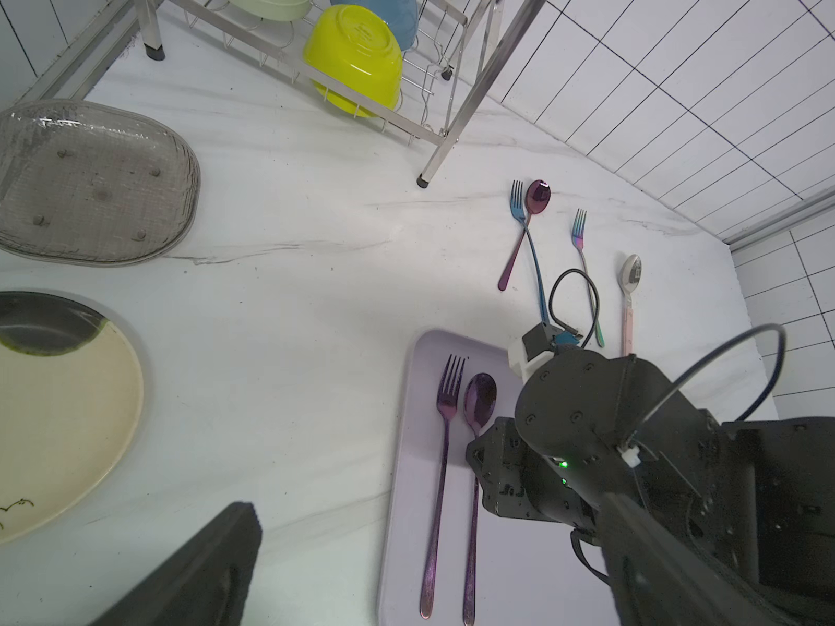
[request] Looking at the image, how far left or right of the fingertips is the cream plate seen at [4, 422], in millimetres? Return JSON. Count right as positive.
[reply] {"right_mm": -262}
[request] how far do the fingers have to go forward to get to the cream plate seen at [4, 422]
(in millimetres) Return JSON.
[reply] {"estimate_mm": 111}
